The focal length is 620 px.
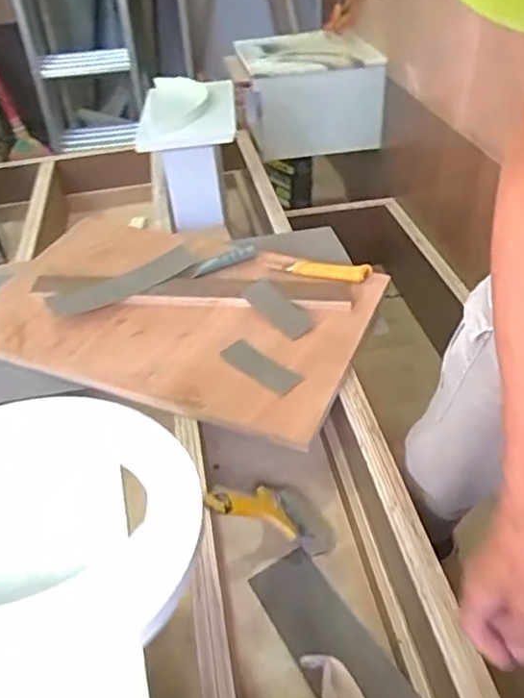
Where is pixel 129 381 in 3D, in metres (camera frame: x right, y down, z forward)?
(-0.200, 0.049, 0.927)

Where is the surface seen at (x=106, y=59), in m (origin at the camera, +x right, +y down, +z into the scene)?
(-0.594, -1.105, 2.386)

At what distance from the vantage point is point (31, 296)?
1079 millimetres

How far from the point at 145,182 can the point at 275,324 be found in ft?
3.35

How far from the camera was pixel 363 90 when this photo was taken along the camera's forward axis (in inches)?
71.49

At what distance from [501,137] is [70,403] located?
1092 millimetres

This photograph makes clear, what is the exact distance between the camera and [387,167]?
192.9 cm

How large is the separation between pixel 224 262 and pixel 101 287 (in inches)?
8.81

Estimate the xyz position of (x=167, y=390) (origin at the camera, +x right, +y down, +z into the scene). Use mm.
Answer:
(-139, 62, 907)

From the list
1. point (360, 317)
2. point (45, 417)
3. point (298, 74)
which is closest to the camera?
point (45, 417)

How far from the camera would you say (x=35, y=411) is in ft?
2.00

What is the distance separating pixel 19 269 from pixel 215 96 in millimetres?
599

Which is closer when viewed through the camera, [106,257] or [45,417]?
[45,417]

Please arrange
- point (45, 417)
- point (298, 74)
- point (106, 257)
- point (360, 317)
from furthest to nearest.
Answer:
point (298, 74), point (106, 257), point (360, 317), point (45, 417)

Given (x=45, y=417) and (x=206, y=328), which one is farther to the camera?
(x=206, y=328)

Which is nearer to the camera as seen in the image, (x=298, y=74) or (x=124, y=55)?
(x=298, y=74)

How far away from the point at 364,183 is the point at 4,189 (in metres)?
1.07

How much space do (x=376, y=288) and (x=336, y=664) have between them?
622mm

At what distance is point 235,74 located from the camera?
2042mm

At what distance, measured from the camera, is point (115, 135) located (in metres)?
2.54

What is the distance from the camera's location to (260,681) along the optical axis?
0.76 meters

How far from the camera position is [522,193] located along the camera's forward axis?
348 mm

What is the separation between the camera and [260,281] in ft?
3.55
